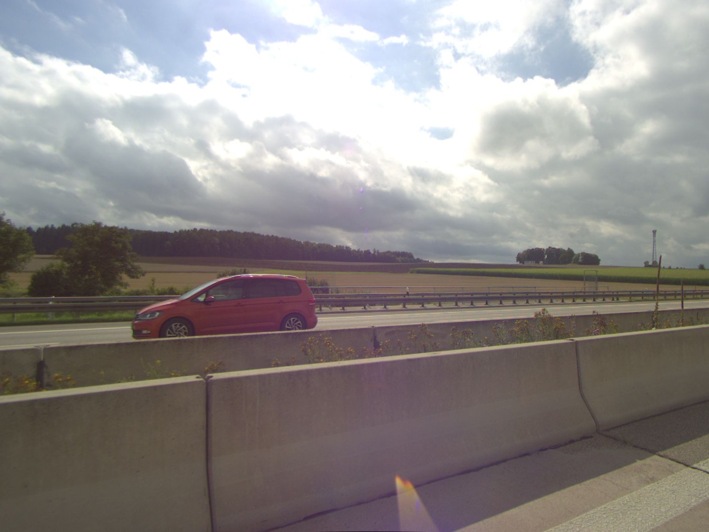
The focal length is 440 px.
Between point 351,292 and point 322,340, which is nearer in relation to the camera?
point 322,340

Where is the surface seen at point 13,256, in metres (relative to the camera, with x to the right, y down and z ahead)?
(-29.32, -0.78, 38.90)

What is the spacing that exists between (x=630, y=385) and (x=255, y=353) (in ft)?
13.6

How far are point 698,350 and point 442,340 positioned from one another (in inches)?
130

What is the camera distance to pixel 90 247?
34511mm

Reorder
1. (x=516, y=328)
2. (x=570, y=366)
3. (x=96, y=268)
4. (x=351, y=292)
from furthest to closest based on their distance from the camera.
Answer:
(x=96, y=268) > (x=351, y=292) > (x=516, y=328) > (x=570, y=366)

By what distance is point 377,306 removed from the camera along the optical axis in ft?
41.5

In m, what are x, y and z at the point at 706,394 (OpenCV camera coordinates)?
(4.27, 1.50, 5.11)

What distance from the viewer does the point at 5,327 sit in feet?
47.1

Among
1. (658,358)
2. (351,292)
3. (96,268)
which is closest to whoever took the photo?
(658,358)

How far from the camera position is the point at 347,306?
39.7 ft

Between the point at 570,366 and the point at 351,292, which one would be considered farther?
the point at 351,292

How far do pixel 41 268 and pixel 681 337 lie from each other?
5694cm

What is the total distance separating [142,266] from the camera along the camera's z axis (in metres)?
38.1

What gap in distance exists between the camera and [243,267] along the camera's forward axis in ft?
161

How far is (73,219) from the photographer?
35.9m

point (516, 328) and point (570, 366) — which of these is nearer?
point (570, 366)

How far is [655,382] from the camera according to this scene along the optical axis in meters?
4.82

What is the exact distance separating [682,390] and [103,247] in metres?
39.6

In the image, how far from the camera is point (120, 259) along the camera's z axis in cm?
3640

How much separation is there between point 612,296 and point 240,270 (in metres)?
36.4

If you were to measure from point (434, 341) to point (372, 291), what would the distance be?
21.6 feet

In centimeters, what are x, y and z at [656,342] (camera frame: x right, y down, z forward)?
(351, 86, 492)
